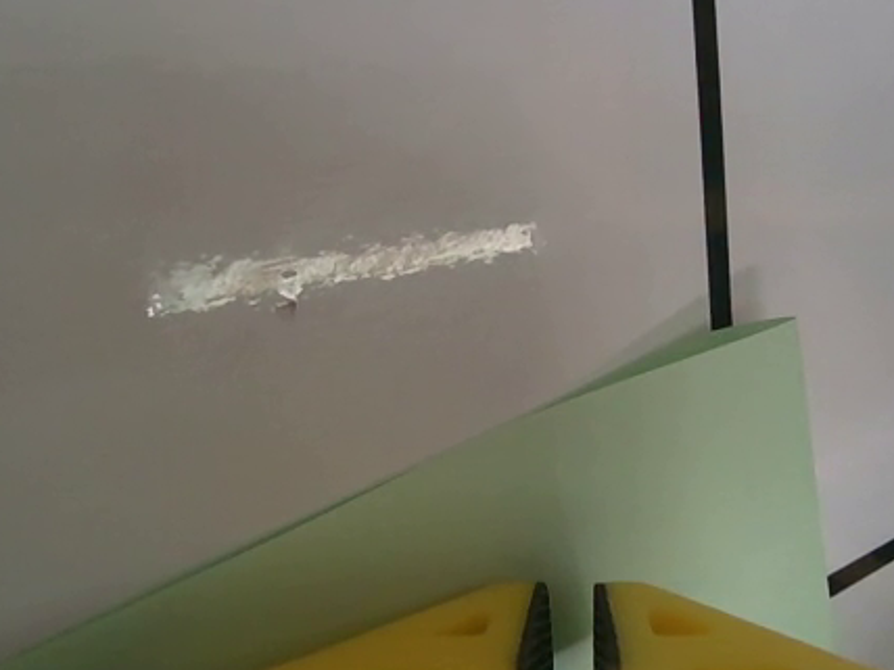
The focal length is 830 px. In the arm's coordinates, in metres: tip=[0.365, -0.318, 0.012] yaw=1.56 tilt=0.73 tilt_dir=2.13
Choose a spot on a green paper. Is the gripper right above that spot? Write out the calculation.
Green paper: at (667, 474)
Spot straight below the gripper: (558, 611)
Offset right in the picture ≈ 0.016 m
Offset up in the picture ≈ 0.013 m
Picture right, in the arm's axes = (cos(yaw), sin(yaw)) = (cos(1.56), sin(1.56)) = (0.011, 1.000)
Picture up, in the arm's axes = (-sin(yaw), cos(yaw)) = (-1.000, 0.011)
Move = offset right · picture right + offset up · picture up = 0.016 · (0.011, 1.000) + 0.013 · (-1.000, 0.011) = (-0.013, 0.016) m
New position = tip + move = (0.365, -0.318) + (-0.013, 0.016) = (0.352, -0.302) m
Distance to move = √((-0.013)² + 0.016²) = 0.021 m
Lined up (within 0.02 m)? 0.021 ≥ 0.02, so no
